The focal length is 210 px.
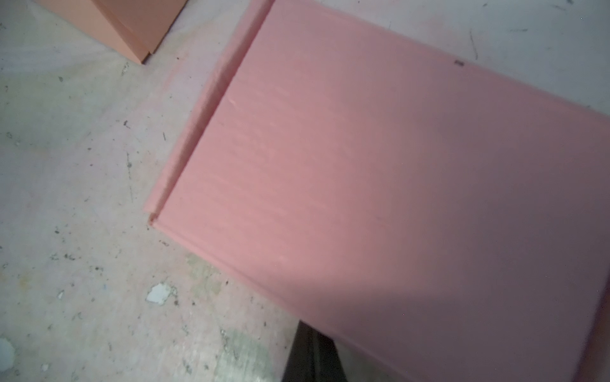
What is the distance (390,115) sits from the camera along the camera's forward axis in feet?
0.280

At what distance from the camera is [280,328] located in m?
0.112

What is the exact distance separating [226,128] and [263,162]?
0.065 ft

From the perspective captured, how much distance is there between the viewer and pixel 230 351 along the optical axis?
0.113 m

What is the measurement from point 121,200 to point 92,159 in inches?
1.33

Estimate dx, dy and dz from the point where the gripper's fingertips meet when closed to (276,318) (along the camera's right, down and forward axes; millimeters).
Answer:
(-17, 7, 18)

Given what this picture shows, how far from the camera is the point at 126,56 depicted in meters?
0.141

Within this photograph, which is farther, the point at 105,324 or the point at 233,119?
the point at 105,324

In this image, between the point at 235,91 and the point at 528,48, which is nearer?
the point at 235,91

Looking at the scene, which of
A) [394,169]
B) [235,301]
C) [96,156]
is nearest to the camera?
[394,169]

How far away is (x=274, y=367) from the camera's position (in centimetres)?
11.0

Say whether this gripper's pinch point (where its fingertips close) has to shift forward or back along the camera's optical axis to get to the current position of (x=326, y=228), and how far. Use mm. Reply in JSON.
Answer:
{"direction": "back", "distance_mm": 17}

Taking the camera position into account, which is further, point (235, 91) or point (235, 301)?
point (235, 301)

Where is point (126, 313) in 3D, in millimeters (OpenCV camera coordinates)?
(-103, 59, 121)

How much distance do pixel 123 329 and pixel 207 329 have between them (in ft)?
0.162

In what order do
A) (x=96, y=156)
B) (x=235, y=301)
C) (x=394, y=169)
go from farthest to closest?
(x=96, y=156), (x=235, y=301), (x=394, y=169)

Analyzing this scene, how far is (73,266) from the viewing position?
12.7 centimetres

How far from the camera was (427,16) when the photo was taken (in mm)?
129

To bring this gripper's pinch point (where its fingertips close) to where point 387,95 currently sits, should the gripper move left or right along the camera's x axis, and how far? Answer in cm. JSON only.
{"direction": "right", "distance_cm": 3.2}

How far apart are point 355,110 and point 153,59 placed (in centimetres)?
14.4

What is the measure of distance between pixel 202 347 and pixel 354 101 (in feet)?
0.448

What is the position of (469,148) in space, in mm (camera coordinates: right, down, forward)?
(62, -19, 83)

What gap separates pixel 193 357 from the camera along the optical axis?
4.49 inches

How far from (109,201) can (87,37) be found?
0.112 meters

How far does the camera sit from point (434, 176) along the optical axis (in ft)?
0.266

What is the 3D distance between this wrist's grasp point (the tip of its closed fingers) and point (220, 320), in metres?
0.052

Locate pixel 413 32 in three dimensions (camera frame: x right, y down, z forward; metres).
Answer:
(0.061, -0.093, 0.129)
